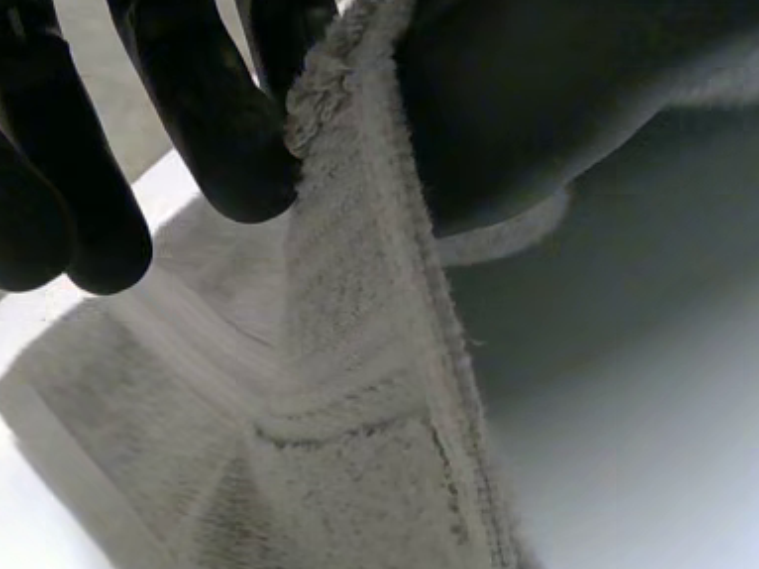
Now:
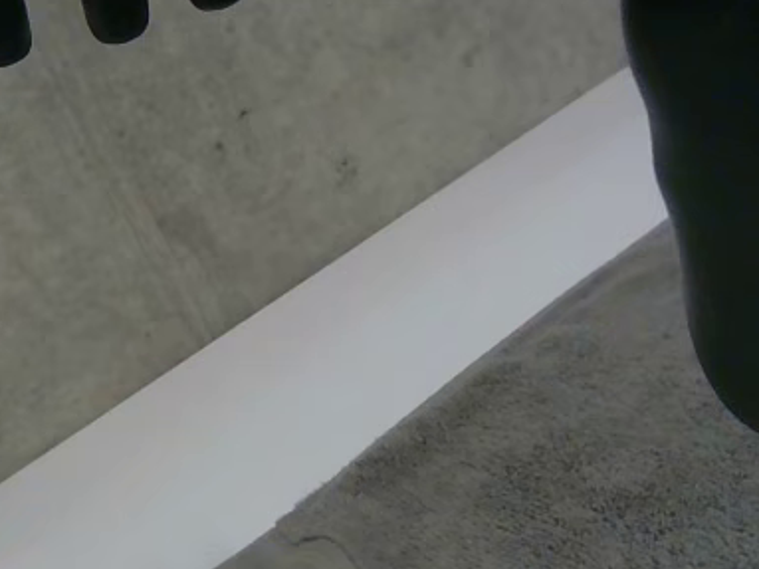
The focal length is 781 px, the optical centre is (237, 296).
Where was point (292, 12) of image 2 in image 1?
out of view
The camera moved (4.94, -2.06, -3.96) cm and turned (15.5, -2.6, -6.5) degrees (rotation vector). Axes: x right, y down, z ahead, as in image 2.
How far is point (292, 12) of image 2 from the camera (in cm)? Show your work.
Match in image 1: out of view, so can't triangulate
Depth ≈ 74.9 cm
